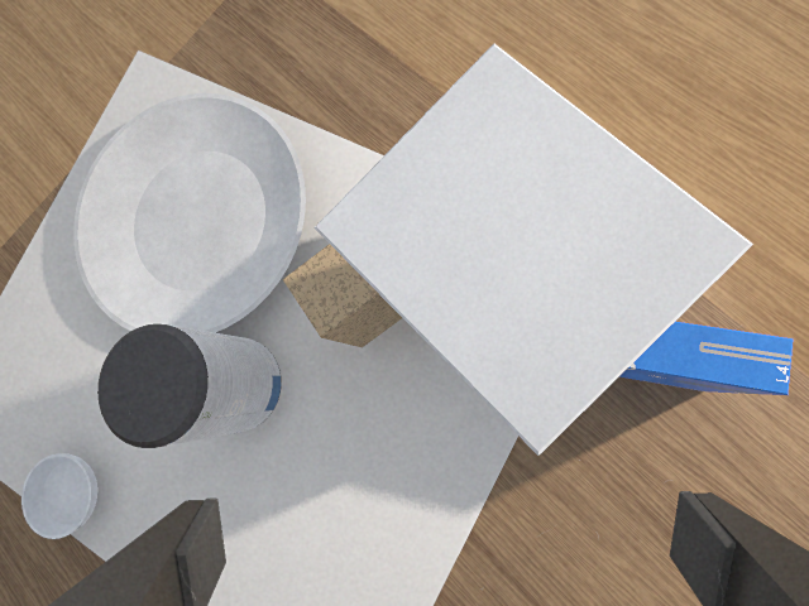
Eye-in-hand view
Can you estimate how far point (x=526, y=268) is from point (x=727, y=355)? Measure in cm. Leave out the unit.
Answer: 17.4
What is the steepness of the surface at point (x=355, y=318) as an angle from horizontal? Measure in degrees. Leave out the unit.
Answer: 89
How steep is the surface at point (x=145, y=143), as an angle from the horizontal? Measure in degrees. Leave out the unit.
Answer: 26
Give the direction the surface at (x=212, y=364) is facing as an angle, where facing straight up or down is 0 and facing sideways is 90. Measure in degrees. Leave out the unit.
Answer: 90
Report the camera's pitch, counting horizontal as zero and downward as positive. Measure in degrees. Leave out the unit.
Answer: 76
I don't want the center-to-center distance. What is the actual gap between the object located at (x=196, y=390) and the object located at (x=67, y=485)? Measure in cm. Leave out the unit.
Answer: 10.1
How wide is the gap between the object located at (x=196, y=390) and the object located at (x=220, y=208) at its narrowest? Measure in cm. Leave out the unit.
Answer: 0.4
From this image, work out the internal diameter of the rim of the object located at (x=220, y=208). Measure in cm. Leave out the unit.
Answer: 20.2
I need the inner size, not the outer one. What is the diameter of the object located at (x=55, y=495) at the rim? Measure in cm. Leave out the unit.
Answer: 6.1
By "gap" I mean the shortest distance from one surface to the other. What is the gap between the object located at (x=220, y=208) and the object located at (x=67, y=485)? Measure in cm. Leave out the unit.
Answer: 11.1
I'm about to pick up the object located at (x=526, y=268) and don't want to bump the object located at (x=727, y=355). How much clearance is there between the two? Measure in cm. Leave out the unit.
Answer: 0.4
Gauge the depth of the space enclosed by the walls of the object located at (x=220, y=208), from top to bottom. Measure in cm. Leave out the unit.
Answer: 1.9
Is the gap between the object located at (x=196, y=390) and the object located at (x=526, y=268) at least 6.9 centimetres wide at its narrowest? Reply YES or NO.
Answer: YES
